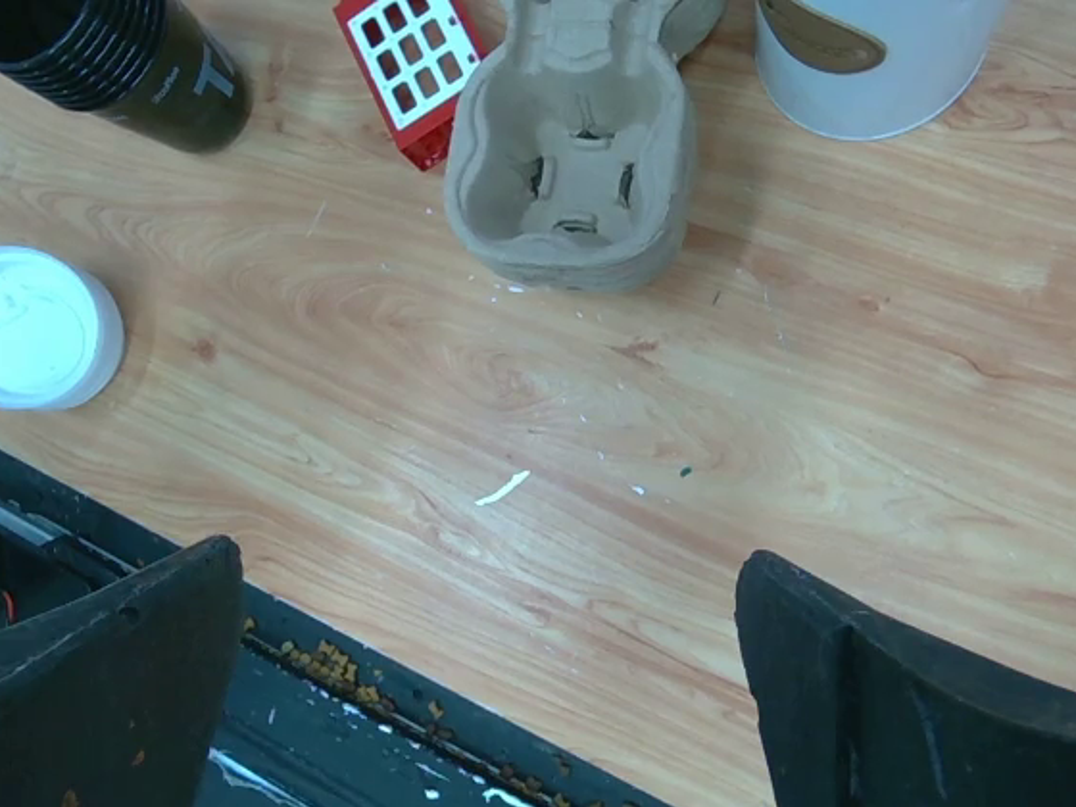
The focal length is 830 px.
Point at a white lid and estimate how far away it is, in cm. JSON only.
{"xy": [22, 321], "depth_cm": 47.9}
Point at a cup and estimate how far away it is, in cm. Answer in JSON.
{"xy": [118, 58], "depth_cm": 39.9}
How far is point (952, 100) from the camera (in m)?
0.380
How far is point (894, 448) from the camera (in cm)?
38.3
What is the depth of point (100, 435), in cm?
51.9
